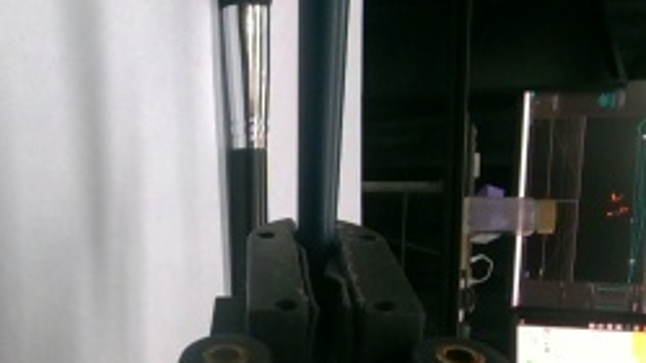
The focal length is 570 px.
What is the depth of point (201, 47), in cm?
17.3
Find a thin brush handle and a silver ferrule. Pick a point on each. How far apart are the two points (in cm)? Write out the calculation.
Thin brush handle: at (245, 164), depth ≈ 18.4 cm
Silver ferrule: at (245, 29), depth ≈ 17.9 cm
Gap across the image ≈ 4.2 cm
Depth gap = 18.4 − 17.9 = 0.5 cm
Total distance = √(gap across the image² + depth gap²) = √(4.2² + 0.5²) = 4.2 cm
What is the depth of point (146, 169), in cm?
14.7
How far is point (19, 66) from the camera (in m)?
0.105
